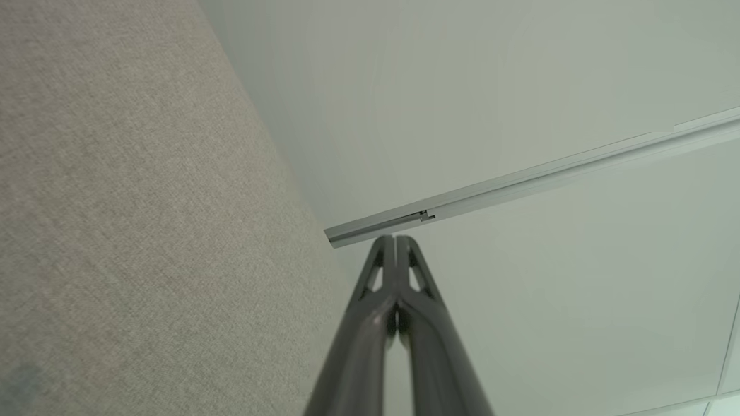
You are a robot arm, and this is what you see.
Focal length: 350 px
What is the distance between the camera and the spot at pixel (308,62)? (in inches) 24.2
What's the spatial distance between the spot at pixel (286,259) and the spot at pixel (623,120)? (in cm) 66.7
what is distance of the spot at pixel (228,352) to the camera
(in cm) 23.5
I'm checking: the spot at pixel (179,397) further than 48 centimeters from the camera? No.
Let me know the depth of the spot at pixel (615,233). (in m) 0.747
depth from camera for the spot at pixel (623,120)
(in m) 0.618
